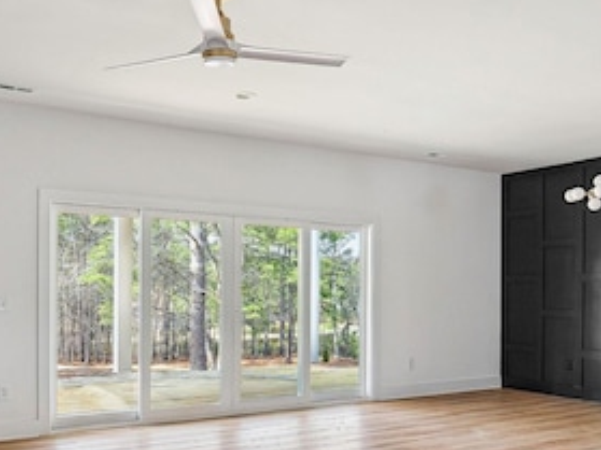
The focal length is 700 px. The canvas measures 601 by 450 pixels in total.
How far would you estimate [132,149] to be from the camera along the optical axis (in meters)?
6.29

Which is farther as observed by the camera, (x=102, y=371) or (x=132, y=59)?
(x=102, y=371)

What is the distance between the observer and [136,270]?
20.5 feet

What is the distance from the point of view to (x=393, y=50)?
450 cm

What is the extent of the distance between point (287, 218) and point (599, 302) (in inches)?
145

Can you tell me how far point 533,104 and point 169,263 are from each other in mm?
3410

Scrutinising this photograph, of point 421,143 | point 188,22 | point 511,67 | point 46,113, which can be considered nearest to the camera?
point 188,22

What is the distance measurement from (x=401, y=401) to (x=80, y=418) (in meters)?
3.52

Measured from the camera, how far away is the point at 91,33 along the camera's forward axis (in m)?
4.15

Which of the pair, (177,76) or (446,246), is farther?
(446,246)

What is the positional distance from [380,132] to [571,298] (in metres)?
3.30

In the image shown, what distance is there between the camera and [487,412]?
7055 mm

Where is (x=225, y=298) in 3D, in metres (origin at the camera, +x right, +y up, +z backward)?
(-0.74, -0.72, -6.72)

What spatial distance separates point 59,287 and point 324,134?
2869mm

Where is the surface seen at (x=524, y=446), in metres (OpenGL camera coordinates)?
(1.77, -1.77, -5.50)

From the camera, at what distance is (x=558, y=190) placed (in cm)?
846

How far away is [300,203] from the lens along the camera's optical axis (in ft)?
24.0

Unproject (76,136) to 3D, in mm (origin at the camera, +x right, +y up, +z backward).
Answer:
(-1942, 752, -6005)

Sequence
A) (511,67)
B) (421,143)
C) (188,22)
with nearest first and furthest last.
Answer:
(188,22) < (511,67) < (421,143)

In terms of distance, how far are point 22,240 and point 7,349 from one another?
0.91 meters

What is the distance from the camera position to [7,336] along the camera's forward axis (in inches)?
217

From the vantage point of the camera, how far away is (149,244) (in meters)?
6.33

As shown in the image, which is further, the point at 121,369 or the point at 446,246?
the point at 446,246
